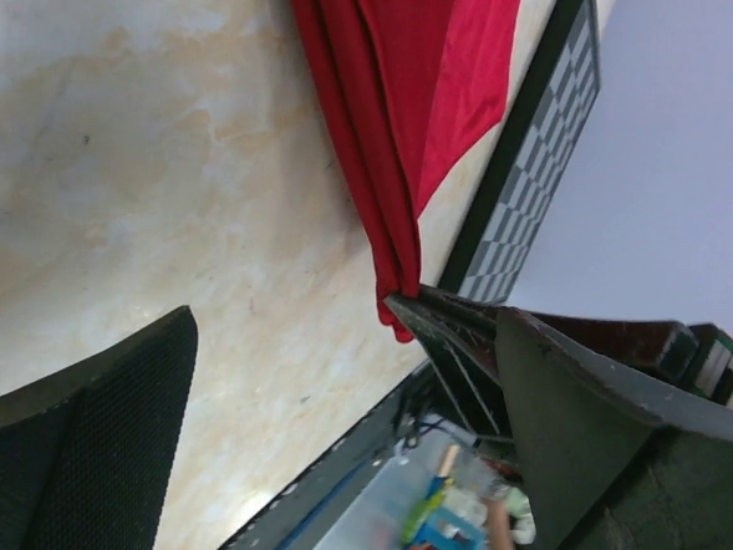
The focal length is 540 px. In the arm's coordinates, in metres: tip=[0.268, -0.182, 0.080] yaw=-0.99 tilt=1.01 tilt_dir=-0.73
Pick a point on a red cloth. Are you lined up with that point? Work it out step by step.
Red cloth: at (405, 15)
Spot straight below the gripper: (178, 242)
Gap right in the image ≈ 0.133 m
Gap up in the image ≈ 0.046 m
Image right, in the arm's axes = (cos(yaw), sin(yaw)) = (cos(-0.99), sin(-0.99)) = (0.549, -0.836)
Image up, in the arm's axes = (-sin(yaw), cos(yaw)) = (0.836, 0.549)
Move = gap right × image right + gap up × image up = 0.133 × (0.549, -0.836) + 0.046 × (0.836, 0.549) = (0.111, -0.086) m
Target = tip + move = (0.268, -0.182) + (0.111, -0.086) = (0.379, -0.268) m
Length of the move = √(0.111² + (-0.086)²) = 0.140 m
Lined up (within 0.02 m)? 0.140 ≥ 0.02, so no
